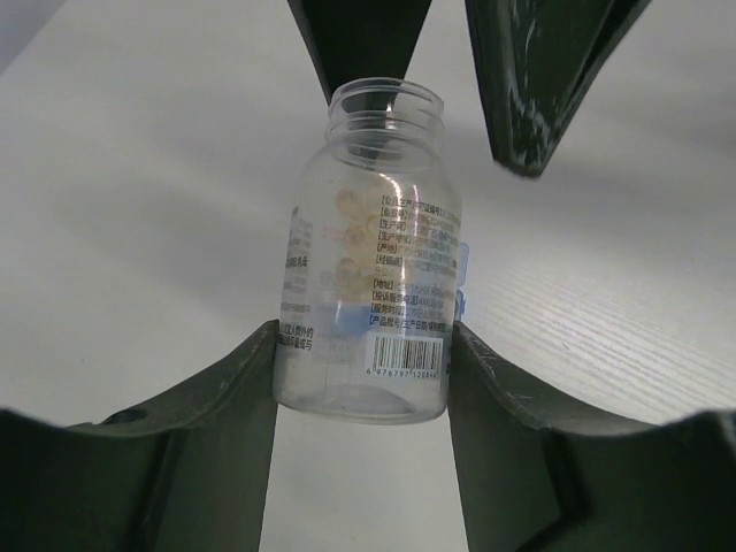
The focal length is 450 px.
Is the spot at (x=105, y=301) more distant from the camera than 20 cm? yes
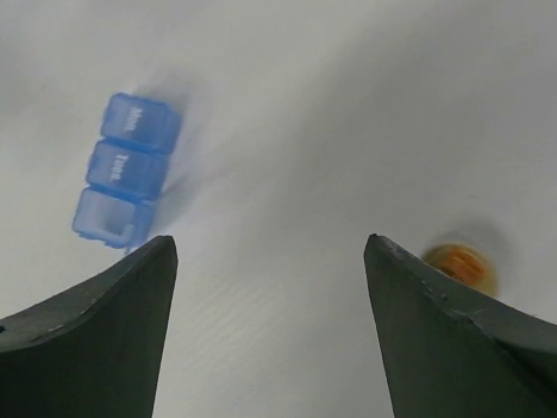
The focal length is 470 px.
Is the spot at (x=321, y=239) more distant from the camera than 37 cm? no
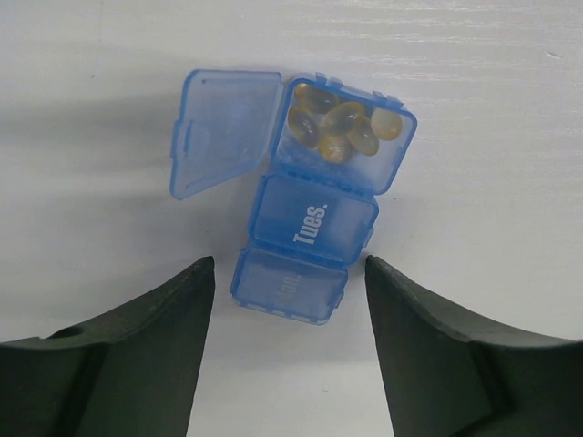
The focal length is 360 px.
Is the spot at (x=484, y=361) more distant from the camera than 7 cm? no
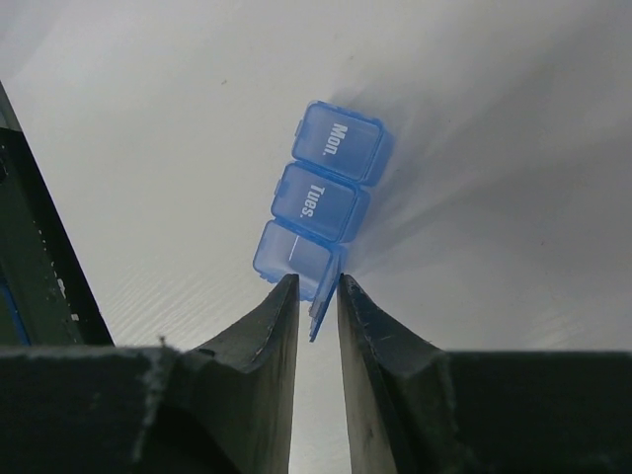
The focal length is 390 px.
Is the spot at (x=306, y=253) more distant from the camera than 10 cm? yes
